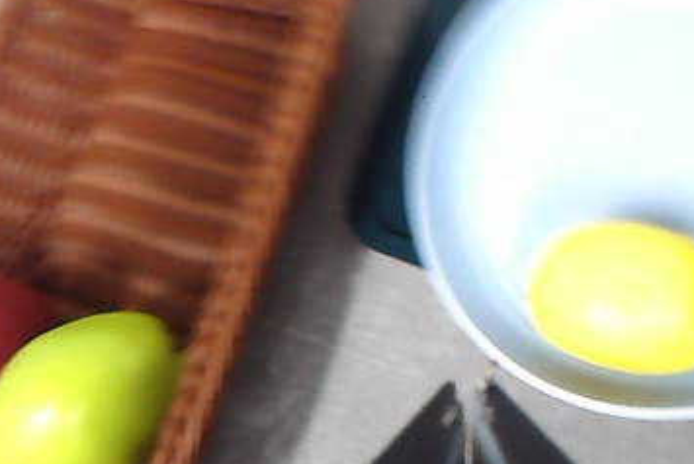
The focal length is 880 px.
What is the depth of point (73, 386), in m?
0.339
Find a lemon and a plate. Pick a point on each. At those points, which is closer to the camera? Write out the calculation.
Lemon: pixel (634, 294), depth ~ 29.4 cm
Plate: pixel (689, 22), depth ~ 35.9 cm
Depths: 29.4 < 35.9
Closer to the camera: lemon
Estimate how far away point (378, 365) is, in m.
0.385
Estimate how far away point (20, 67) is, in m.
0.435
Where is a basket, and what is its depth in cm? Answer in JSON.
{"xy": [141, 102], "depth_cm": 45.6}
